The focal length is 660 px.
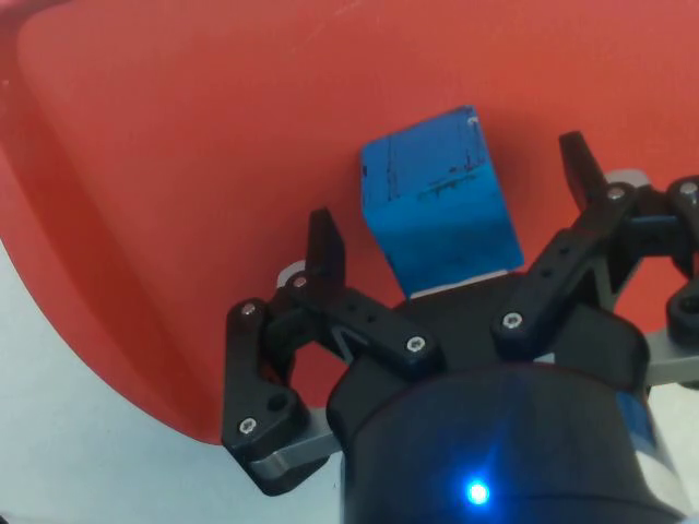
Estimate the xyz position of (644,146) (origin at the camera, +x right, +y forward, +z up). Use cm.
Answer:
(12.1, 27.6, 5.2)

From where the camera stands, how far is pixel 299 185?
0.937 ft

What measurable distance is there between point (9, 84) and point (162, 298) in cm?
11.3

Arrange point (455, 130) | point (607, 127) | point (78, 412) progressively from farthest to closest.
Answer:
point (78, 412), point (607, 127), point (455, 130)

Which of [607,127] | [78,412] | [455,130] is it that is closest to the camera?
[455,130]

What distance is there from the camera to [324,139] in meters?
0.272

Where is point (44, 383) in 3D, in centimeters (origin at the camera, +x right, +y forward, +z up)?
(-17.2, 37.5, -6.2)

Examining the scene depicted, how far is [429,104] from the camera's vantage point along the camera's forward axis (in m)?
0.263

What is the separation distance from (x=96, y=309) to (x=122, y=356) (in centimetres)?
2.8

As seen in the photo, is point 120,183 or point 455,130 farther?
point 120,183

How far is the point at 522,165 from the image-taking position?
0.921 feet

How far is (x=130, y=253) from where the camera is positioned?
301 mm

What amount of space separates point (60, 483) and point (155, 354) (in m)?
0.173

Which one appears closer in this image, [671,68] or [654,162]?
[671,68]

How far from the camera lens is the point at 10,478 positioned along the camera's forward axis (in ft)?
1.412

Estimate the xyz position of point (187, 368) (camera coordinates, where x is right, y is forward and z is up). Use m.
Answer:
(-0.085, 0.343, -0.049)

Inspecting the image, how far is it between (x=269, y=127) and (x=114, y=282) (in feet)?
0.334

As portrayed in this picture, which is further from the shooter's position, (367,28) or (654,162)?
(654,162)

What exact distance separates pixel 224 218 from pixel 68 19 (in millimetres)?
98

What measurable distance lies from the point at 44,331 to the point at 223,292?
105 millimetres

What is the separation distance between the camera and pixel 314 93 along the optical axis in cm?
26.0

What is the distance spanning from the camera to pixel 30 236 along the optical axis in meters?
0.274

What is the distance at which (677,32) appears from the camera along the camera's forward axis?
0.246 m
